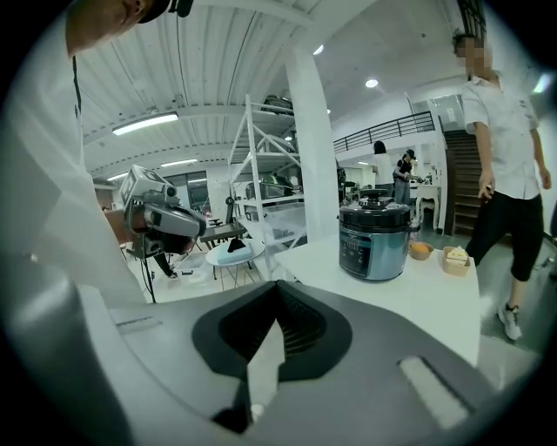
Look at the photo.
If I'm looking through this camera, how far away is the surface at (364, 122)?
Roughly 4.96 m.
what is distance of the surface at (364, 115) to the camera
Roughly 4.78 m.
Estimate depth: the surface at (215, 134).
Roughly 3.08 m.
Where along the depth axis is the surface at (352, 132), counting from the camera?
Roughly 5.76 m.
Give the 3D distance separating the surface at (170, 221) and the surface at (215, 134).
Roughly 4.06 m.
